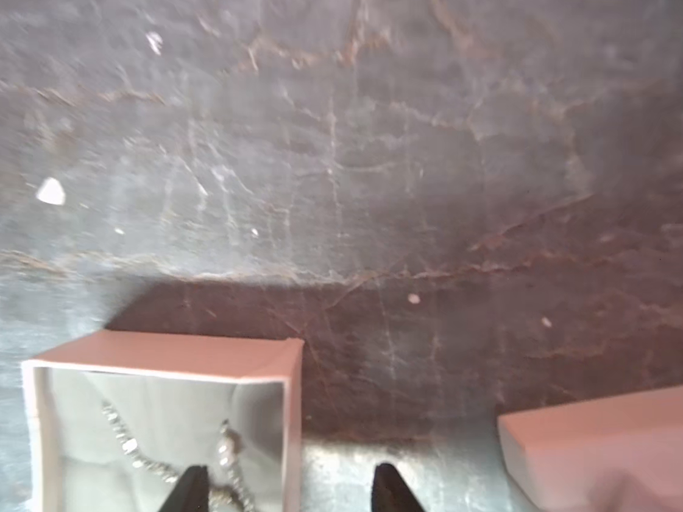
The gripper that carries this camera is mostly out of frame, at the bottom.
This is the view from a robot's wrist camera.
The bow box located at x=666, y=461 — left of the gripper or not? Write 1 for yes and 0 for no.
0
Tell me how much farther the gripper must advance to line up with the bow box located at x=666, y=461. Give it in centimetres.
0.8 cm
